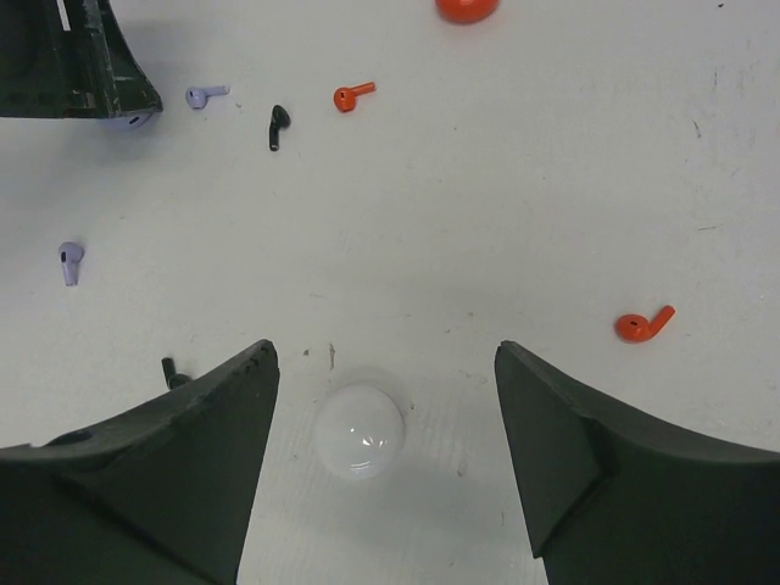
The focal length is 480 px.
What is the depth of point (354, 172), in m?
0.326
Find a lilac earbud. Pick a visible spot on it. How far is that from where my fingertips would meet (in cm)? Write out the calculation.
Where the fingertips would meet: at (387, 352), depth ≈ 14.9 cm
Lilac earbud: at (71, 252), depth ≈ 33.4 cm
Ahead = object depth - fingertip depth = 33.4 - 14.9 = 18.5 cm
Right of the fingertips ≈ -22.7 cm
Down from the fingertips ≈ -4.8 cm
Total distance = sqrt(ahead^2 + right^2 + down^2) = sqrt(18.5^2 + (-22.7)^2 + (-4.8)^2) = 29.7 cm
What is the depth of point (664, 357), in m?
0.251
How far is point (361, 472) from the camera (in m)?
0.245
